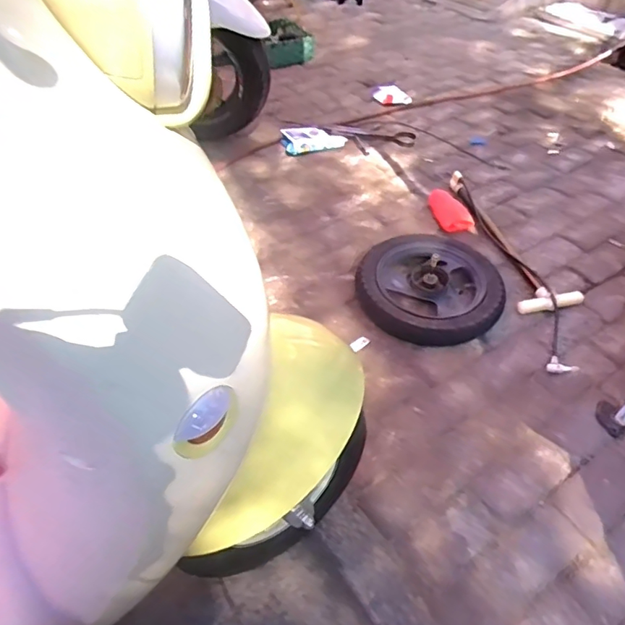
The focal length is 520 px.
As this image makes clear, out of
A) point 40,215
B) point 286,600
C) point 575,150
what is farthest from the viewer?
point 575,150

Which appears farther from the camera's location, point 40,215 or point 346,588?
point 346,588

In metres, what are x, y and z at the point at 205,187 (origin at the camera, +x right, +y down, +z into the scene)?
(-0.084, -0.097, 0.405)

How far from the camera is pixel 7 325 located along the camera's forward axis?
9.87 inches

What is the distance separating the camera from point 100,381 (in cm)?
29.7

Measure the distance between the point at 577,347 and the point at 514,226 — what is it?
48.8cm

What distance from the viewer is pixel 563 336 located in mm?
1254

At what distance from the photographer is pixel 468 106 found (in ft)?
7.273

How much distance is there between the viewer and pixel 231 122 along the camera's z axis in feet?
6.030

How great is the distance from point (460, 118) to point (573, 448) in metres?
1.523

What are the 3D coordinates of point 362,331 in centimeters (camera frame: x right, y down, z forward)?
(12.0, 4.6, 125.3)

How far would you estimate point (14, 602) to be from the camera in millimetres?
508

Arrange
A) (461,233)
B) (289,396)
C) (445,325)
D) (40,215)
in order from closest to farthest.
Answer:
1. (40,215)
2. (289,396)
3. (445,325)
4. (461,233)

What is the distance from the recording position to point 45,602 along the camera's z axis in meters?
0.505

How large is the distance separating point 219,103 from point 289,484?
4.825 feet

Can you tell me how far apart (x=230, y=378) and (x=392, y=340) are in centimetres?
91.9

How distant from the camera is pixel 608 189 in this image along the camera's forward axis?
174.9cm

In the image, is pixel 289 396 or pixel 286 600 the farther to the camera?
pixel 286 600

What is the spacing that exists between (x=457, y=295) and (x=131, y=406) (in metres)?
1.113

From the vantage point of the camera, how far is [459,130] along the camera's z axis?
205.1 centimetres

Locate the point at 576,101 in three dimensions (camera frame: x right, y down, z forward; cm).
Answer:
(113.6, -90.8, 223.4)

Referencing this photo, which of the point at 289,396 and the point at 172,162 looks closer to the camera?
the point at 172,162

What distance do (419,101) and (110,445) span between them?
7.496 feet
